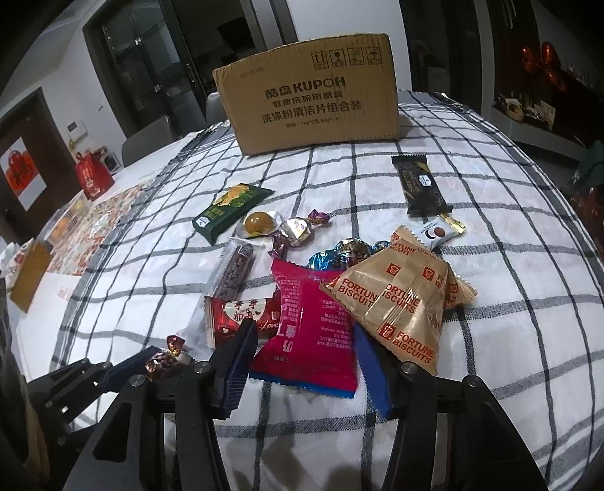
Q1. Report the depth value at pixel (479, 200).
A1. Somewhere near 173mm.

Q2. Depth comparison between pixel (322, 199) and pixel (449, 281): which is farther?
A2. That's pixel (322, 199).

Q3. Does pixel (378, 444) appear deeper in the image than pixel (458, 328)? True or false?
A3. False

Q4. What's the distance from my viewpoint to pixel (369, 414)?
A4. It's about 100mm away.

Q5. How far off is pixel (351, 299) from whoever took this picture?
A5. I'd say 106mm.

